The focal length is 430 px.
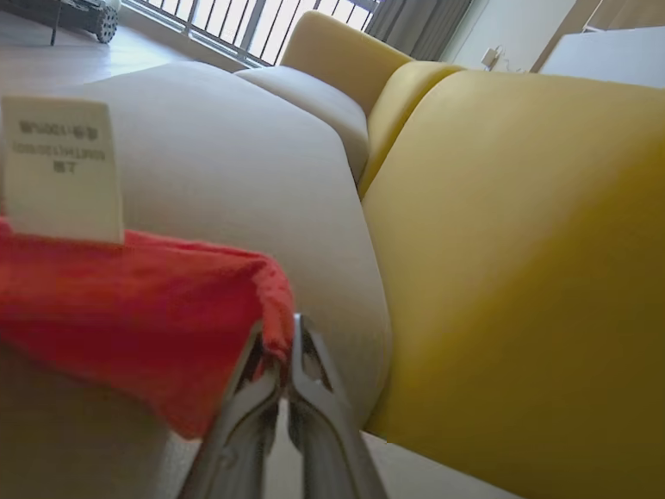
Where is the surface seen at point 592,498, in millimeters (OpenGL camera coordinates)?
(265, -254, -439)

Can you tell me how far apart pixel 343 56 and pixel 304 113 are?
1427 mm

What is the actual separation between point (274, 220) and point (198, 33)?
356.2 centimetres

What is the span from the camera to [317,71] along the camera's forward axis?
99.98 inches

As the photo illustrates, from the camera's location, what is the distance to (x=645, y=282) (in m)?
0.370

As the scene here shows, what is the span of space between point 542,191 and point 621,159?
8.1 centimetres

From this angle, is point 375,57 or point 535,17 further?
point 375,57

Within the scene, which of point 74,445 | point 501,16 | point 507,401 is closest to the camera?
point 74,445

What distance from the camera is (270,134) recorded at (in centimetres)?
87.4

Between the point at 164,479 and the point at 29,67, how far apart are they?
6.552ft

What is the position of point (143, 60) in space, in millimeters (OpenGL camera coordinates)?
(-1142, 1143, -2551)

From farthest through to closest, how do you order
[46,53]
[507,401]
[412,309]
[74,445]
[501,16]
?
[501,16], [46,53], [412,309], [507,401], [74,445]

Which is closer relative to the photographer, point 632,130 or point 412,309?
point 632,130

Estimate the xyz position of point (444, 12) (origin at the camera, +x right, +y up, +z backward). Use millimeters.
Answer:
(759, 1623, -3188)

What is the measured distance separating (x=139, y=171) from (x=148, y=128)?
153 mm

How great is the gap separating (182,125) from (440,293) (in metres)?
0.457

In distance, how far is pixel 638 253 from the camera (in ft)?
1.217

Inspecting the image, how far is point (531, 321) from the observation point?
0.410 metres

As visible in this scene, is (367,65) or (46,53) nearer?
(46,53)

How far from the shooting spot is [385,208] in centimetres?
111.5

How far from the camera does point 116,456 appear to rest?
0.162m

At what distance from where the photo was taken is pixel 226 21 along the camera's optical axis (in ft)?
11.313

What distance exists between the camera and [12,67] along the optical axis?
1.511 meters
